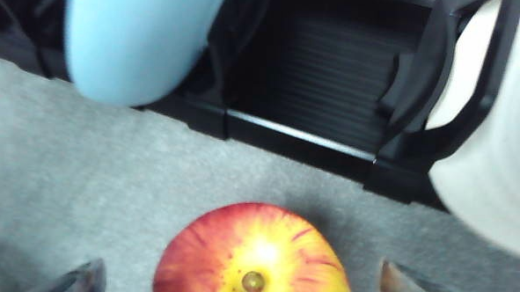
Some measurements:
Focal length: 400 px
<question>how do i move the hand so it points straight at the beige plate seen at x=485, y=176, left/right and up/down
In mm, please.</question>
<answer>90 millimeters right, 24 millimeters up</answer>
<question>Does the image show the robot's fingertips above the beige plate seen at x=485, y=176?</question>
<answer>no</answer>
